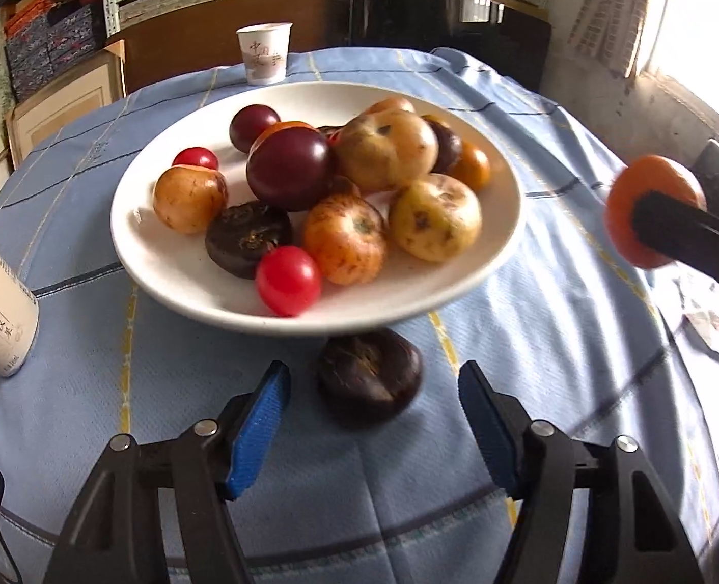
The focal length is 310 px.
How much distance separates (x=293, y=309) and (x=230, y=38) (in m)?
1.205

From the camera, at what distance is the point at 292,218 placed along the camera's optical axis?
145 mm

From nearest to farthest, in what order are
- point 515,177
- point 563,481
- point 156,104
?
1. point 563,481
2. point 515,177
3. point 156,104

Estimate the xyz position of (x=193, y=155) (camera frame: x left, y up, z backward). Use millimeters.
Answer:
(104, 84, -162)

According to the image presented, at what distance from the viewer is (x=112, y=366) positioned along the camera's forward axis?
0.120m

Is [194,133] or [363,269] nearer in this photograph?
[363,269]

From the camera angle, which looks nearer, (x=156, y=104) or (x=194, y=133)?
(x=194, y=133)

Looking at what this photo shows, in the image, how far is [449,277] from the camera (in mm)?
136

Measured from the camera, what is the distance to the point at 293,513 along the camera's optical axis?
95mm

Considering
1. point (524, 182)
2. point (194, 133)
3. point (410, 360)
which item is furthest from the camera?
point (524, 182)

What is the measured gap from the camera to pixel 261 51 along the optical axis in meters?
0.295

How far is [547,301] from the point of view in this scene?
160 mm

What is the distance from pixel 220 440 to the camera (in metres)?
0.072

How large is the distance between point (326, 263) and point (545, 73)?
172.3 cm

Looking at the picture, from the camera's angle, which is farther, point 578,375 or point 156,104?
point 156,104

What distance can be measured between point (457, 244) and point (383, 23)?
1176mm

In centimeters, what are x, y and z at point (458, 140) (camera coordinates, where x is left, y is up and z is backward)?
(-5.4, 8.4, -15.3)

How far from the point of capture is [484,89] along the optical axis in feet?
1.216

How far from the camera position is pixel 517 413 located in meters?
0.077

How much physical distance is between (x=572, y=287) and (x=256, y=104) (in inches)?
9.88

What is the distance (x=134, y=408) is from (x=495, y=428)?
5.80 inches

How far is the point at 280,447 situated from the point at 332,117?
25.5cm

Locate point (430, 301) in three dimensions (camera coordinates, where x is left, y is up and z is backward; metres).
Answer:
(-0.025, -0.003, -0.110)
